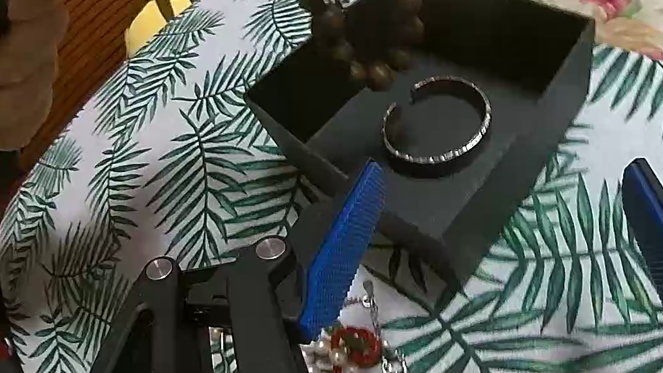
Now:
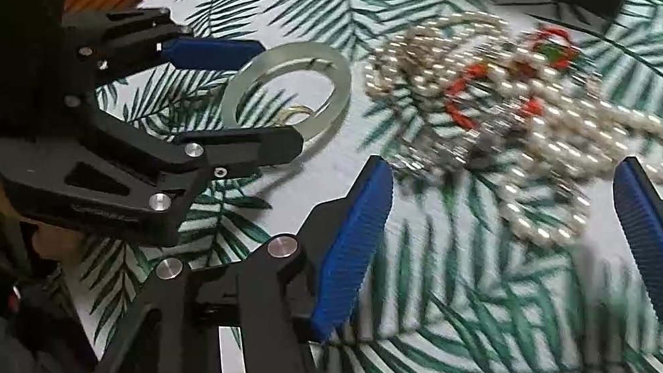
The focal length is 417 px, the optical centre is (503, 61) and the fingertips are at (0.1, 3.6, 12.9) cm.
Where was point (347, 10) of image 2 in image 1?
[203, 210]
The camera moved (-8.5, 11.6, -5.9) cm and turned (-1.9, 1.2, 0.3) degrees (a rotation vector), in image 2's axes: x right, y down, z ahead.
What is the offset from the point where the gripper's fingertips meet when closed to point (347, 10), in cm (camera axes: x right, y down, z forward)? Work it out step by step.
Match in image 1: (203, 210)
Lens distortion: too large to triangulate
Depth by eye ≈ 24.8 cm
Right of the camera ≈ -9.8 cm
Down from the camera ≈ -3.2 cm
From the fingertips = (right, down, depth) - fingertips = (-9.8, -3.2, 24.8) - (0.1, 3.6, 12.9) = (-9.9, -6.8, 11.9) cm
Between the fingers? no
